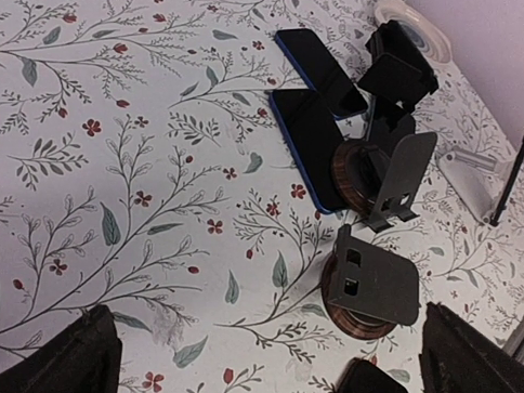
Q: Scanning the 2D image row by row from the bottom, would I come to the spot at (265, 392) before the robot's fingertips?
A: yes
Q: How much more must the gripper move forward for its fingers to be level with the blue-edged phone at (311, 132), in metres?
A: 0.292
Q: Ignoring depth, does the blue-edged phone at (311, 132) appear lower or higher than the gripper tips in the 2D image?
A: higher
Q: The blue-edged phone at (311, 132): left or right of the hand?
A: right
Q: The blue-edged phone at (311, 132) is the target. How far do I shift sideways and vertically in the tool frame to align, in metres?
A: right: 0.044; down: 0.069
